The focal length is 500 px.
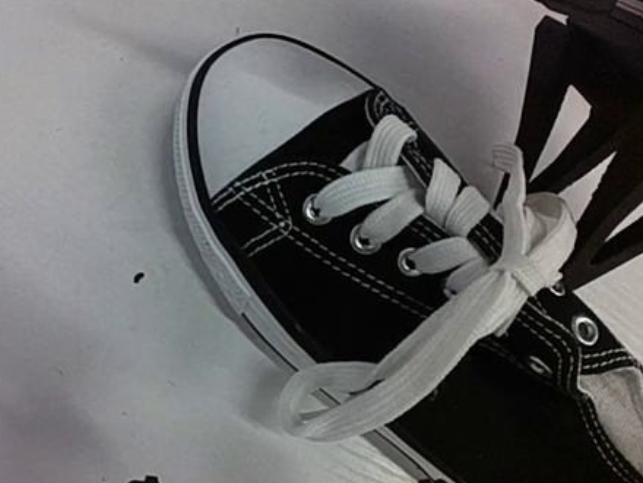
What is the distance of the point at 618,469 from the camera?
4.97 inches

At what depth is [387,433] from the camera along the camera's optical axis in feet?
0.49

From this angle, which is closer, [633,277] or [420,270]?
[420,270]

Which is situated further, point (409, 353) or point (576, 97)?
point (576, 97)

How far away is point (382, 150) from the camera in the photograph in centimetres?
14.7

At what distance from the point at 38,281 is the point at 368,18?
0.644 ft

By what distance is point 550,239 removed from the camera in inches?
4.93

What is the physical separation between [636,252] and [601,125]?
0.06 m

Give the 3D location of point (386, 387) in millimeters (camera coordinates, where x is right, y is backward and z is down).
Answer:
(17, -122, 37)

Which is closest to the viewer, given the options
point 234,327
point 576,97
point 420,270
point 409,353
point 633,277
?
point 409,353

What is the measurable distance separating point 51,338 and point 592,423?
0.19 meters

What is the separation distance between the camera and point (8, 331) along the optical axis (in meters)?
0.16

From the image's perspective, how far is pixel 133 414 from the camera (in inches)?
6.14

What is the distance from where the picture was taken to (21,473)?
14.1 centimetres

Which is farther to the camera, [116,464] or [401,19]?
[401,19]

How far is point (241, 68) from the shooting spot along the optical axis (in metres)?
0.16

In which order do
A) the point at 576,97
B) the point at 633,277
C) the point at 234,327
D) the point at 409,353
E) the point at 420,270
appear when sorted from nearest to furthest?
the point at 409,353 → the point at 420,270 → the point at 234,327 → the point at 633,277 → the point at 576,97

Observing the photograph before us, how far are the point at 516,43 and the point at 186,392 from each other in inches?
9.33

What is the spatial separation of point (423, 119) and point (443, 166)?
0.08 m

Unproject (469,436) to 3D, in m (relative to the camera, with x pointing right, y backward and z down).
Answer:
(0.045, -0.137, 0.058)

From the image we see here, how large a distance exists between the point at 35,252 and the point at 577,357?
0.623 ft

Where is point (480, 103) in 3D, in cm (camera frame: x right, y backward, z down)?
(7.6, -22.4, -6.6)

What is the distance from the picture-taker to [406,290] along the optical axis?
0.15m
